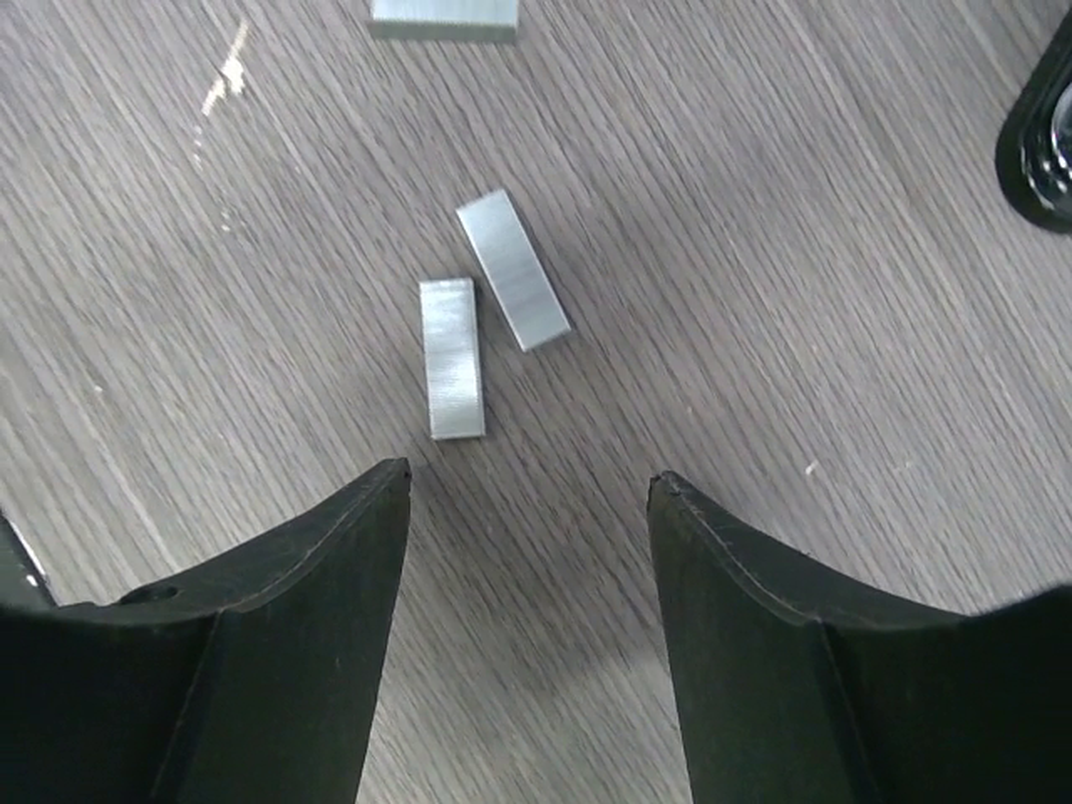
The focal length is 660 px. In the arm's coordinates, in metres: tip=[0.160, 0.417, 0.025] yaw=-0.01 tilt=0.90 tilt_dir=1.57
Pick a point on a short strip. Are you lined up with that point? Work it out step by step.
Short strip: at (511, 267)
Going straight down, the gripper lands at: (526, 477)
Offset right in the picture ≈ -0.004 m
Offset up in the picture ≈ 0.049 m
Picture right, in the arm's axes = (cos(yaw), sin(yaw)) = (cos(-0.01), sin(-0.01)) = (1.000, -0.010)
Picture up, in the arm's axes = (-sin(yaw), cos(yaw)) = (0.010, 1.000)
Move = offset right × picture right + offset up × picture up = -0.004 × (1.000, -0.010) + 0.049 × (0.010, 1.000) = (-0.004, 0.049) m
Goal = tip + move = (0.160, 0.417) + (-0.004, 0.049) = (0.156, 0.466) m
Length of the move = √((-0.004)² + 0.049²) = 0.049 m
Lined up (within 0.02 m)? 0.049 ≥ 0.02, so no
